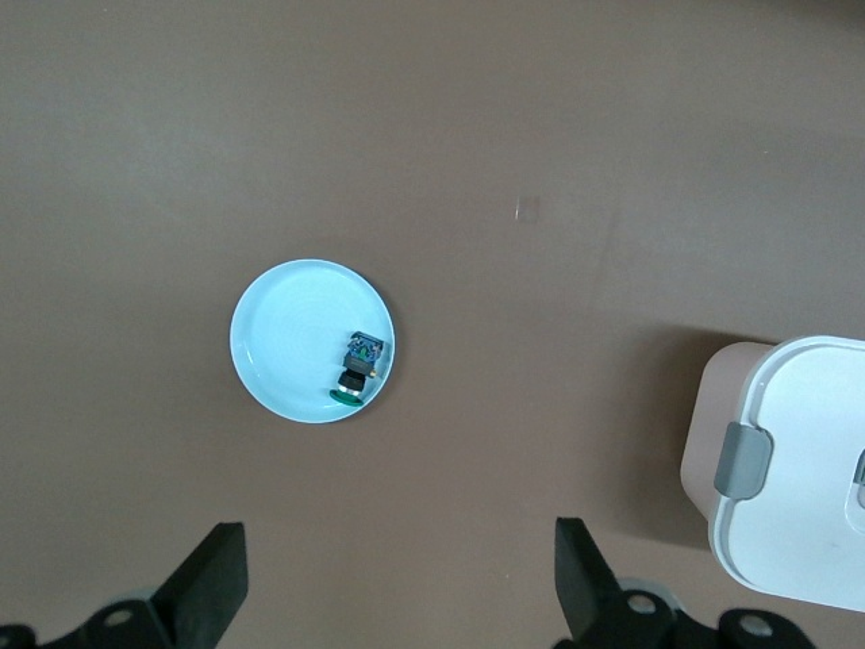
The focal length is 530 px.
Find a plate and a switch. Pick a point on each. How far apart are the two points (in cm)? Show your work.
Plate: pixel (291, 333), depth ≈ 59.8 cm
Switch: pixel (360, 364), depth ≈ 57.3 cm
Difference in the image plane ≈ 8.9 cm
Depth difference = 59.8 − 57.3 = 2.5 cm
Straight-line distance = √(difference in the image plane² + depth difference²) = √(8.9² + 2.5²) = 9.2 cm
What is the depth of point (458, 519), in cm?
62.3
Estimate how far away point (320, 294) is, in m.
0.592
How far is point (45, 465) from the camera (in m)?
0.630
